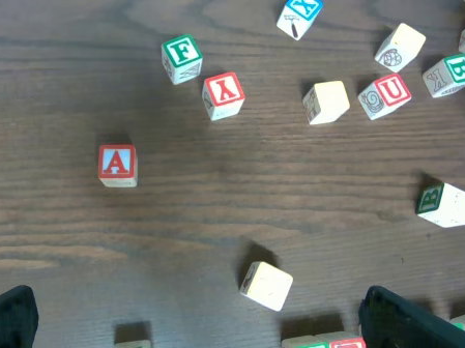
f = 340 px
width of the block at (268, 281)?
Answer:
I'd put it at 3.5 centimetres.
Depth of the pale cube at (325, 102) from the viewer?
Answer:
Somewhere near 31.6 centimetres.
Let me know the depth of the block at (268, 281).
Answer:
Estimated at 27.3 centimetres.
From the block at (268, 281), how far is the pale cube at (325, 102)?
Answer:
Roughly 17.4 centimetres in a straight line.
